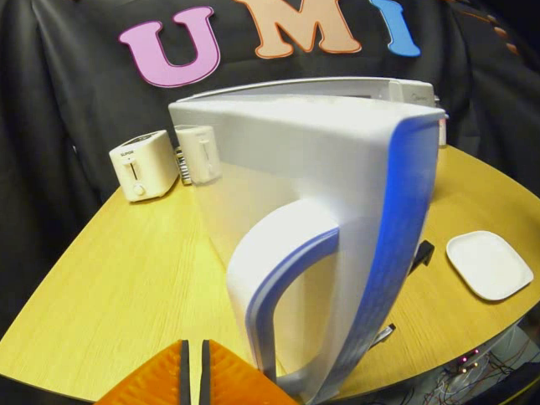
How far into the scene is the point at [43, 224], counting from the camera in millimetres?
It's 507 millimeters away.
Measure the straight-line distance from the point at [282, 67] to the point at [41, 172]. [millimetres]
766 millimeters or so.
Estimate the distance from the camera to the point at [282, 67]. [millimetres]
Estimated at 687 millimeters.
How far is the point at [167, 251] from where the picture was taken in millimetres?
Its depth is about 382 millimeters.
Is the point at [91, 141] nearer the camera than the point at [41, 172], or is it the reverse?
Pretty sure it's the point at [41, 172].
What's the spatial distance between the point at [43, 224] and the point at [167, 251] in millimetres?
Just about 443 millimeters.
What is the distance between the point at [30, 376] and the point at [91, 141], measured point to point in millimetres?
That's roughly 765 millimeters.
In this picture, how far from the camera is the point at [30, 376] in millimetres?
The point at [30, 376] sits about 144 millimeters away.
